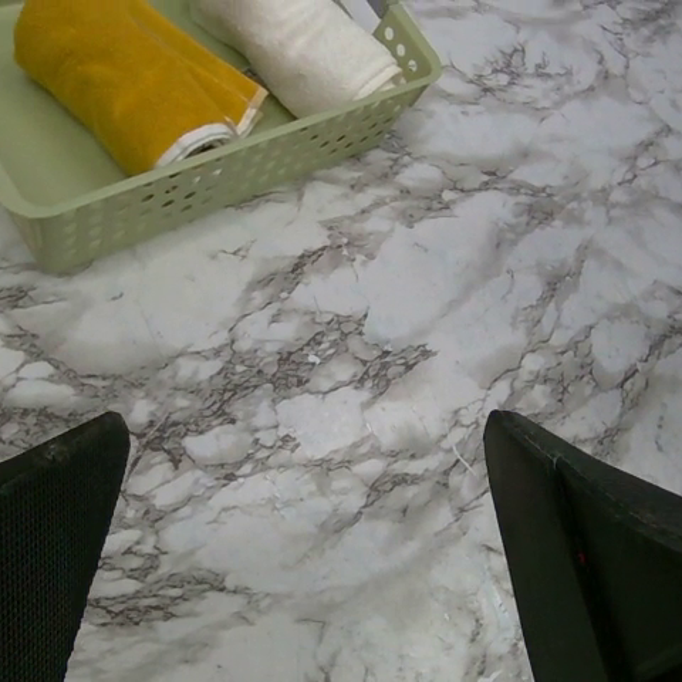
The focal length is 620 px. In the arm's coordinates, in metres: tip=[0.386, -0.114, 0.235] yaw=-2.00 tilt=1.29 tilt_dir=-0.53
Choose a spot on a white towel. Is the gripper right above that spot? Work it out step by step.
White towel: pixel (303, 50)
Where the gripper would land: (186, 528)
Gap right in the image ≈ 0.039 m
Gap up in the image ≈ 0.293 m
Image right, in the arm's axes = (cos(yaw), sin(yaw)) = (cos(-2.00), sin(-2.00)) = (-0.416, -0.909)
Image up, in the arm's axes = (-sin(yaw), cos(yaw)) = (0.909, -0.416)
Move = gap right × image right + gap up × image up = 0.039 × (-0.416, -0.909) + 0.293 × (0.909, -0.416) = (0.250, -0.157) m
New position = tip + move = (0.386, -0.114) + (0.250, -0.157) = (0.636, -0.271) m
Distance to move = √(0.250² + (-0.157)²) = 0.295 m
Lined up (within 0.02 m)? 0.295 ≥ 0.02, so no
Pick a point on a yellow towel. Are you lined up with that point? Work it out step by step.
Yellow towel: pixel (118, 78)
Where the gripper would land: (186, 528)
Gap right in the image ≈ -0.069 m
Gap up in the image ≈ 0.237 m
Image right, in the arm's axes = (cos(yaw), sin(yaw)) = (cos(-2.00), sin(-2.00)) = (-0.416, -0.909)
Image up, in the arm's axes = (-sin(yaw), cos(yaw)) = (0.909, -0.416)
Move = gap right × image right + gap up × image up = -0.069 × (-0.416, -0.909) + 0.237 × (0.909, -0.416) = (0.244, -0.036) m
New position = tip + move = (0.386, -0.114) + (0.244, -0.036) = (0.630, -0.150) m
Distance to move = √(0.244² + (-0.036)²) = 0.247 m
Lined up (within 0.02 m)? 0.247 ≥ 0.02, so no
